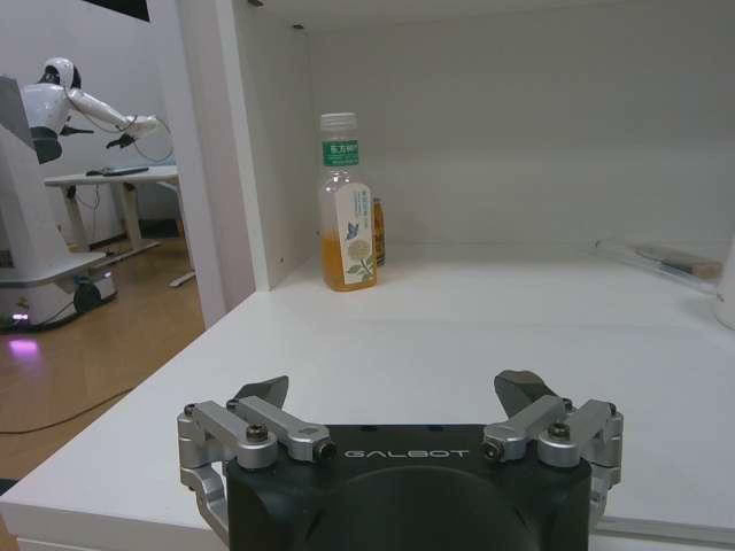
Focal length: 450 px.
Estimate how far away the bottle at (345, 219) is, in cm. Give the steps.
True size ≈ 20.0 cm
Edges: (339, 114), (350, 289)
Apparent size = √((350 - 339)² + (289 - 114)²) = 175 px
Depth = focal length · true size / apparent size = 450 · 20.0 / 175 = 51.4 cm
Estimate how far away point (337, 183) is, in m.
0.512
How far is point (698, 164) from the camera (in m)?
0.630
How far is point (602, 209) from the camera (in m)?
0.674
